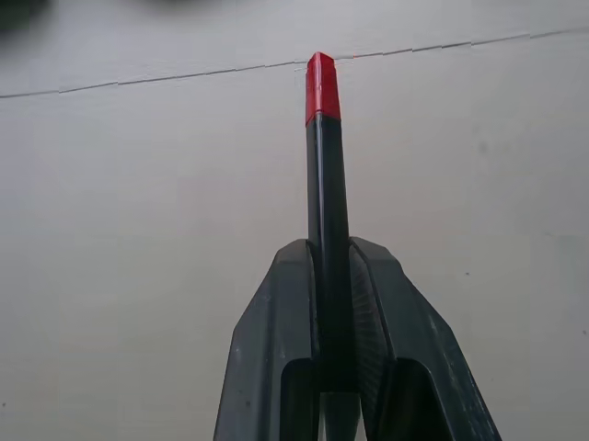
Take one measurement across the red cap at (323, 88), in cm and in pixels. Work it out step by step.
Real size ≈ 1.0 cm
Edge pixels: (306, 88), (337, 88)
Size in pixels = 337 - 306 = 31 px
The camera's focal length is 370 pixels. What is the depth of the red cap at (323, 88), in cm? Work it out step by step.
Depth = focal length · real size / size in pixels = 370 · 1.0 / 31 = 11.9 cm
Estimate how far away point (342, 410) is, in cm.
7.3
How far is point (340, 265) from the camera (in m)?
0.09
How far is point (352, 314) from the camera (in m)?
0.08
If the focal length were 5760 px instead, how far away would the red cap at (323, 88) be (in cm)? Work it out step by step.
Depth = focal length · real size / size in pixels = 5760 · 1.0 / 31 = 185.8 cm
